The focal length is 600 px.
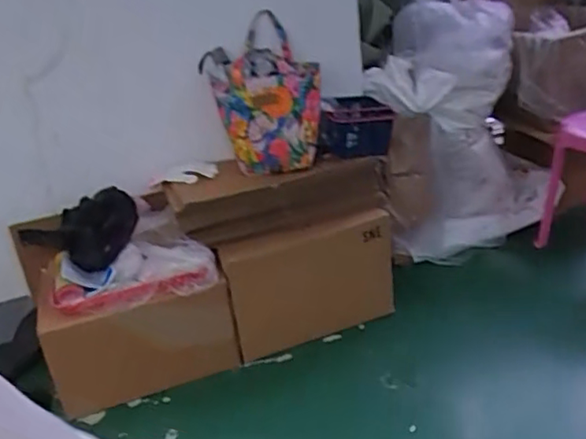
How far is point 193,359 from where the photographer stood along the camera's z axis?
1.603 metres

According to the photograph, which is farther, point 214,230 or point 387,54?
point 387,54

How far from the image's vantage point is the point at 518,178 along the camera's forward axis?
233.3 centimetres

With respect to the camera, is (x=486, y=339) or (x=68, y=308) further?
(x=486, y=339)

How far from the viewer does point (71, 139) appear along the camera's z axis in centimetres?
160.6

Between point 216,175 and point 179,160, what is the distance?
0.371 feet

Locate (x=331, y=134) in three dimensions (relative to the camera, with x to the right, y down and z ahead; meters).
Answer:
(0.106, -0.230, 1.632)

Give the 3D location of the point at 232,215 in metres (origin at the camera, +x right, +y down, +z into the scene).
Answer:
(-0.164, -0.010, 1.629)

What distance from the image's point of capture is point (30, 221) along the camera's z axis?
1.579 m

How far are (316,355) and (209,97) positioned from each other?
30.22 inches

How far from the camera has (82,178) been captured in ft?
5.304

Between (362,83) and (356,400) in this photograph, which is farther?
(362,83)

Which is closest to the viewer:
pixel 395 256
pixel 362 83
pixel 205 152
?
pixel 205 152

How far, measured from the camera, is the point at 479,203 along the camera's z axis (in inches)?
83.70

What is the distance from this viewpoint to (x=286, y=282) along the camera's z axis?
1739 mm

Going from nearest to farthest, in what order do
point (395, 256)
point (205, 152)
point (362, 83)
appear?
point (205, 152), point (362, 83), point (395, 256)

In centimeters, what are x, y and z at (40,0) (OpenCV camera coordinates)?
(-61.8, -53.7, 146.8)

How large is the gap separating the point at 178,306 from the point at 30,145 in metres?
0.578

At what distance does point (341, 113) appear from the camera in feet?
5.306

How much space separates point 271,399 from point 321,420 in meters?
0.148

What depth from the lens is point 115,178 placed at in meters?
1.641

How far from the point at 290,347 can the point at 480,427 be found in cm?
55.0

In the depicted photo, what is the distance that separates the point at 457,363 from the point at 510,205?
821mm
